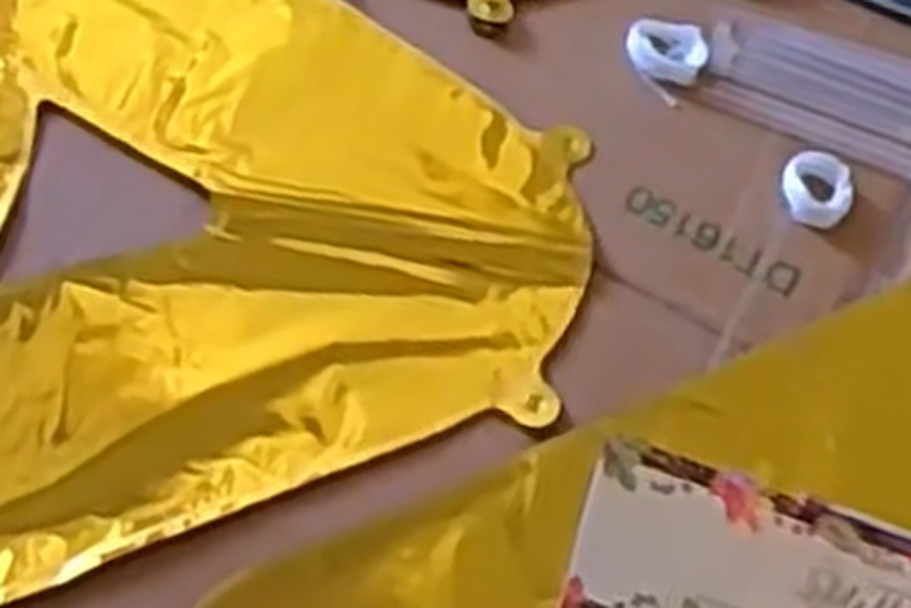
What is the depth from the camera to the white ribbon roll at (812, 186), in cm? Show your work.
Edges: (816, 150), (816, 231)
Real size across the line of sight ≈ 2.8 cm
Apparent size = 231 − 150 = 81 px
Focal length ≈ 1570 px
Depth = focal length × real size ÷ apparent size = 1570 × 2.8 ÷ 81 = 54.3 cm
